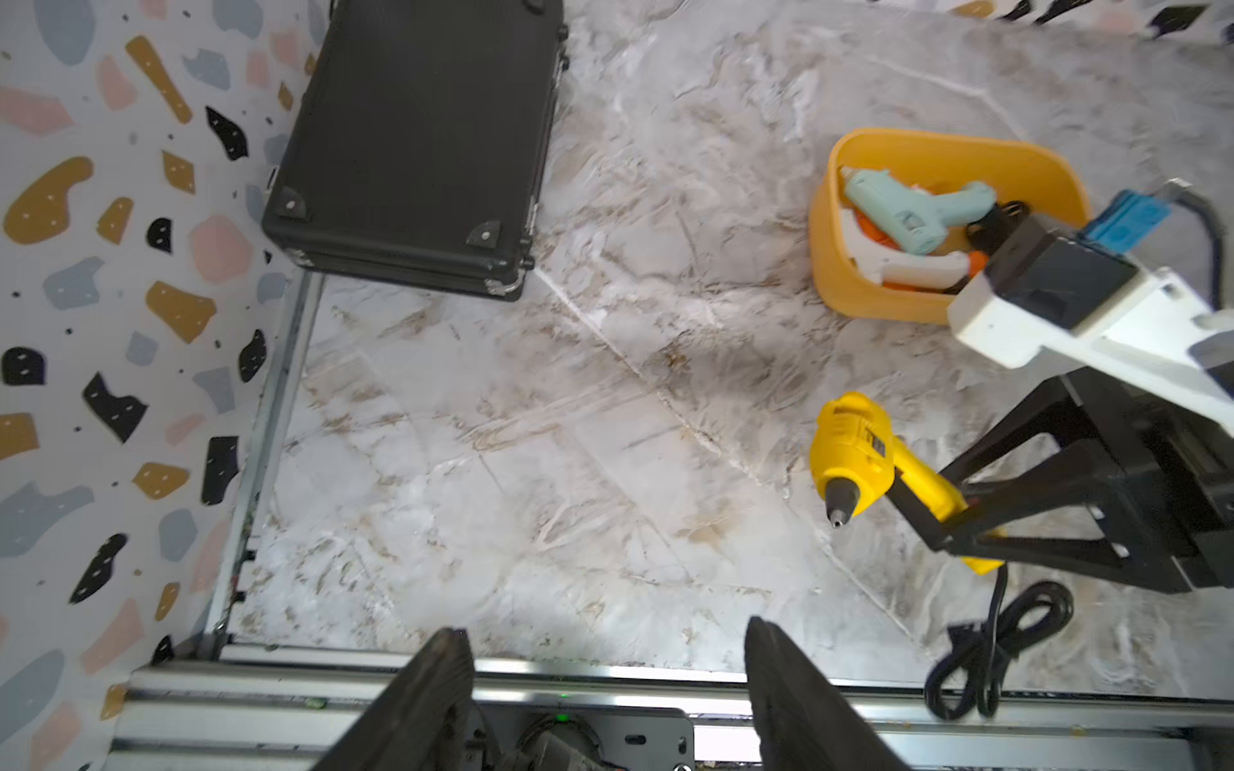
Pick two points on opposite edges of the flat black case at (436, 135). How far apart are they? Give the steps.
True size: about 20.5 cm
Edge pixels: (298, 113), (547, 154)
Size in the image = sqrt((547 - 298)^2 + (154 - 113)^2) = 252 px
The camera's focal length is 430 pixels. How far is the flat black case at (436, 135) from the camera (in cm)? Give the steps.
Distance = focal length * true size / size in the image = 430 * 20.5 / 252 = 35.0 cm
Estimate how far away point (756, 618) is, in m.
0.10
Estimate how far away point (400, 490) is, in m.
0.36
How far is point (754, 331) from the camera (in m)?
0.41
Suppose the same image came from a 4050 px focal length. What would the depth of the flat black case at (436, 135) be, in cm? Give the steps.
Distance = focal length * true size / size in the image = 4050 * 20.5 / 252 = 329.5 cm
